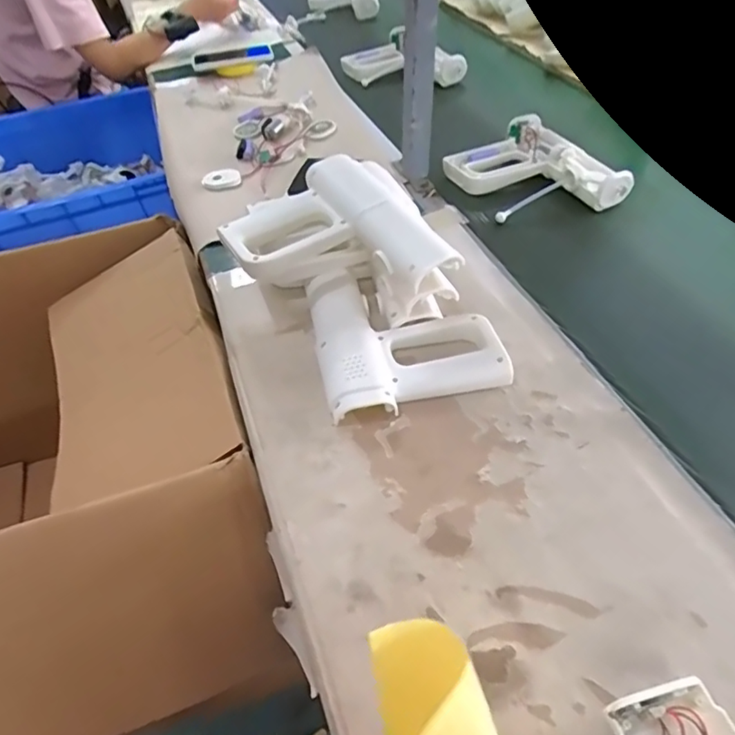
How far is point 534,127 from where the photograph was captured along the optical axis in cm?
83.6

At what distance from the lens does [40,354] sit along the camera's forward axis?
2.959 ft

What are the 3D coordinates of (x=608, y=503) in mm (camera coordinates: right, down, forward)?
(202, 114, 451)

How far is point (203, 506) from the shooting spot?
49.5 centimetres

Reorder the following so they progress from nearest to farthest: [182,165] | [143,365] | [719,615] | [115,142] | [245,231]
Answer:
1. [719,615]
2. [245,231]
3. [143,365]
4. [182,165]
5. [115,142]

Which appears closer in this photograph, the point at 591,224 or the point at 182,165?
the point at 591,224

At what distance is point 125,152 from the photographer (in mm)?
1271

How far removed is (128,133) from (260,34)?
38.9 cm

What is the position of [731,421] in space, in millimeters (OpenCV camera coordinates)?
(492, 73, 729)

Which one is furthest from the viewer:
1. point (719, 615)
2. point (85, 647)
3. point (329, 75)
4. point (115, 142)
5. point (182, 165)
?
point (115, 142)

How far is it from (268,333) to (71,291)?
1.328 ft

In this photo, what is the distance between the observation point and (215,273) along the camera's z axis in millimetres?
690

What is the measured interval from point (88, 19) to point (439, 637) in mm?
1394

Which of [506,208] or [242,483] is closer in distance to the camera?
[242,483]

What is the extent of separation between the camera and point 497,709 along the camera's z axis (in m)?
0.36

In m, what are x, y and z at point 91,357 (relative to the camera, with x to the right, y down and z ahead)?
(-0.364, -0.013, 0.711)

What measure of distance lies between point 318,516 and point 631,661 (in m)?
0.26

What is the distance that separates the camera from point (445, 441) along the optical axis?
505 millimetres

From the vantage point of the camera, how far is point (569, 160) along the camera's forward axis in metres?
0.77

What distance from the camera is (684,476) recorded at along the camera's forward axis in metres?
0.47

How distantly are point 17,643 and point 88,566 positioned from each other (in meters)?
0.09

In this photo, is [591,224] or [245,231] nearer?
[245,231]

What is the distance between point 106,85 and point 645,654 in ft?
5.26
